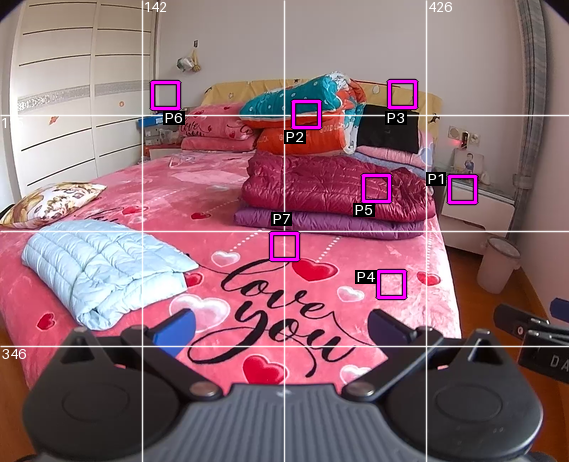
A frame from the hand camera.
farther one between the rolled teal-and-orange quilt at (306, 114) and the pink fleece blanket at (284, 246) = rolled teal-and-orange quilt
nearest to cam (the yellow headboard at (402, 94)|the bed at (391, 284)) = bed
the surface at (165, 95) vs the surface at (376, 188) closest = surface at (376, 188)
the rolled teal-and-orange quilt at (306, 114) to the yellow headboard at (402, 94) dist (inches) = 31
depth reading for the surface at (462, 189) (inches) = 49
